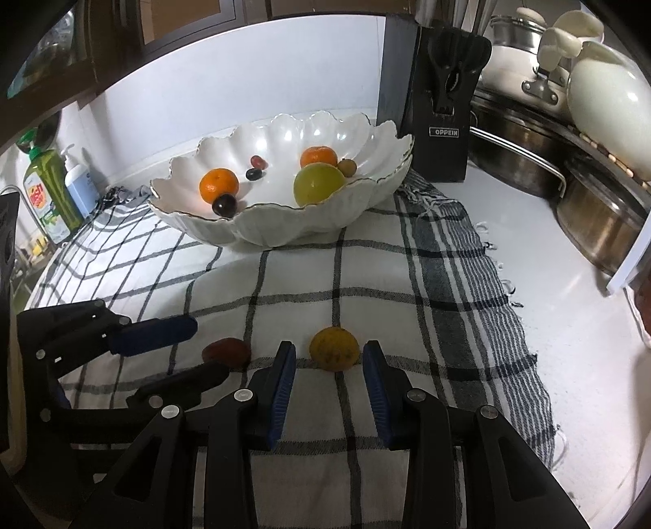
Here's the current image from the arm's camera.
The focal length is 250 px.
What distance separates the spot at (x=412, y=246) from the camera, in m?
0.205m

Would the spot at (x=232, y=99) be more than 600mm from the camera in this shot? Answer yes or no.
no

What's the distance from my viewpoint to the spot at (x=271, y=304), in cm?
17.6cm

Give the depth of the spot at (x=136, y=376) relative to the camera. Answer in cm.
13.9cm

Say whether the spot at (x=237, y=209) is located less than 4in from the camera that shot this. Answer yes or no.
no

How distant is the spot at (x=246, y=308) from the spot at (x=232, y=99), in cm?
36.6cm

